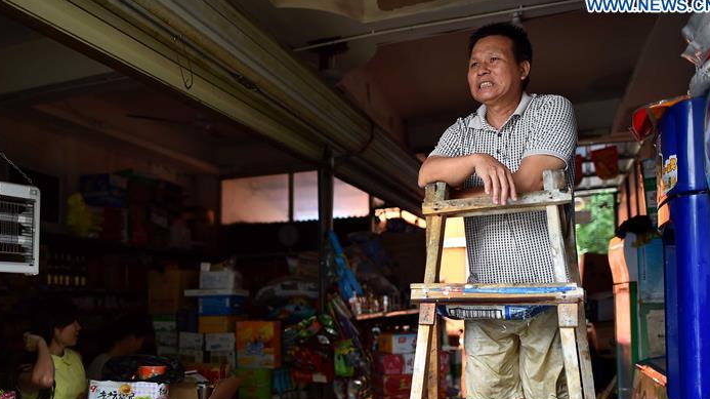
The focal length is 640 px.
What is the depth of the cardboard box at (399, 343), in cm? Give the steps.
Opposite edges: (377, 344), (415, 343)
Physical size ~ 29.8 cm
Size in pixels = sqrt((415 - 377)**2 + (344 - 343)**2) = 38 px
Distance from the camera = focal length * physical size / size in pixels = 640 * 29.8 / 38 = 501.9 cm
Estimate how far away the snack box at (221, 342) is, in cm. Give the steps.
Opposite edges: (204, 343), (235, 343)
Physical size ~ 26.5 cm
Size in pixels = 235 - 204 = 31 px
Distance from the camera = focal length * physical size / size in pixels = 640 * 26.5 / 31 = 547.1 cm
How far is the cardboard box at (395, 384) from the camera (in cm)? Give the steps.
Opposite edges: (374, 385), (411, 384)
Physical size ~ 28.3 cm
Size in pixels = sqrt((411 - 374)**2 + (385 - 384)**2) = 37 px
Distance from the camera = focal length * physical size / size in pixels = 640 * 28.3 / 37 = 489.5 cm
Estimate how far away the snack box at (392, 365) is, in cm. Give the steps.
Opposite edges: (376, 364), (413, 364)
Physical size ~ 28.5 cm
Size in pixels = 413 - 376 = 37 px
Distance from the camera = focal length * physical size / size in pixels = 640 * 28.5 / 37 = 493.0 cm
